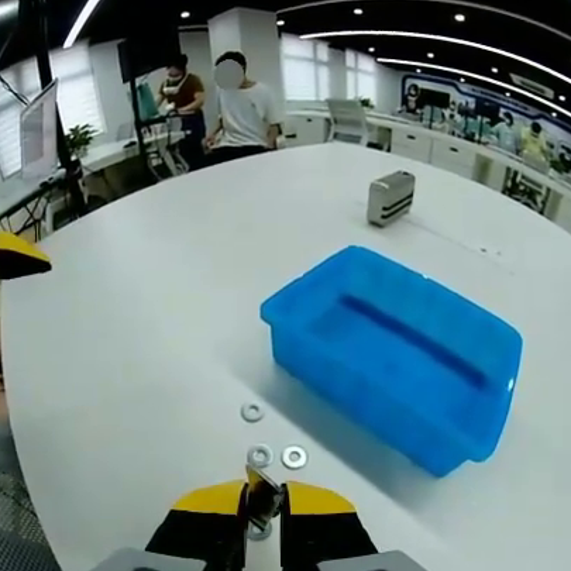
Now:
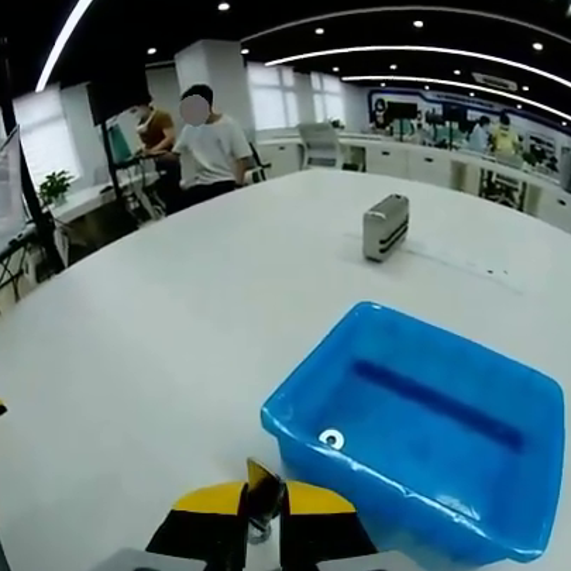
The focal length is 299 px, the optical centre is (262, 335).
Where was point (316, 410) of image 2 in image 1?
[307, 323]
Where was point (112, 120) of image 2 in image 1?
[141, 78]
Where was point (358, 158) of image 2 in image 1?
[384, 139]
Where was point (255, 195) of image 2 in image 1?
[276, 160]
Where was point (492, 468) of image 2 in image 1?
[455, 398]
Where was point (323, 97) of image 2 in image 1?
[356, 76]
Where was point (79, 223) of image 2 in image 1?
[98, 177]
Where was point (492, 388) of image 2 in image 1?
[459, 329]
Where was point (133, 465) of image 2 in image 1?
[148, 361]
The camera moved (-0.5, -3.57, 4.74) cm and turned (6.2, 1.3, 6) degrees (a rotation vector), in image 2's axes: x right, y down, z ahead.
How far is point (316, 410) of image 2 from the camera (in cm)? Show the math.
Same point in image 1: (307, 323)
Lens distortion: small
Without the rotation = (307, 323) rotated by (-6.2, -1.3, -6) degrees = (300, 351)
Parallax in y = 351 - 410 = -59 px
Pixels from centre = 351 - 335 = 16 px
Depth = (focal length × move down - pixels from centre × move ahead) / parallax = (299 × (-3.57) - 16 × 4.74) / (-59) = (-1067.43 - 75.84) / (-59) = -1143.27 / (-59) = 19.4 cm
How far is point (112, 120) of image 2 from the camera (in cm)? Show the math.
Same point in image 1: (141, 78)
Lens distortion: too large to triangulate
Estimated depth ≈ 126.6 cm
